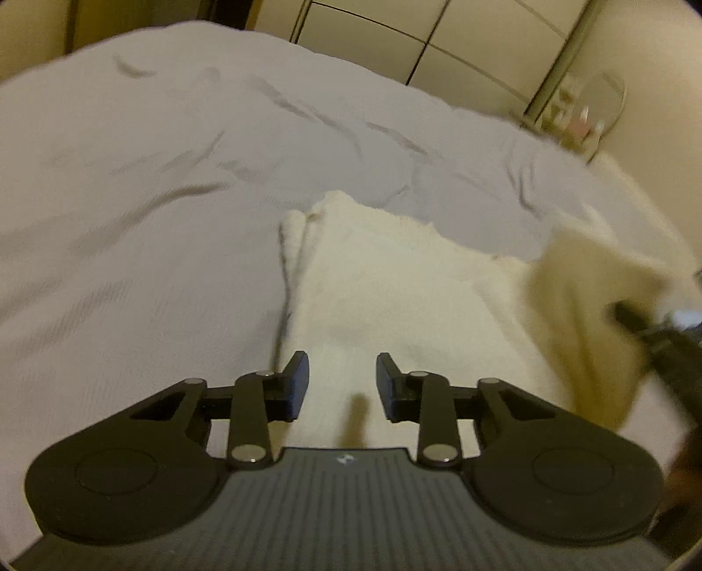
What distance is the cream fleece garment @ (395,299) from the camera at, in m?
0.247
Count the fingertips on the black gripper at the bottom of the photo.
Two fingertips
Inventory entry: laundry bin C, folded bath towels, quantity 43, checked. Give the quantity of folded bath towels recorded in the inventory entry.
The entry records 43 folded bath towels.
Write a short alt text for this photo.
A black gripper in front of a cream-coloured cloth lying on a grey bed cover.
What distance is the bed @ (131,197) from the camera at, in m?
0.249
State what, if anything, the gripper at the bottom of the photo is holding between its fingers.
The gripper's fingers are open and aren't holding anything between them.
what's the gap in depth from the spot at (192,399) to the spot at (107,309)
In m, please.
0.099
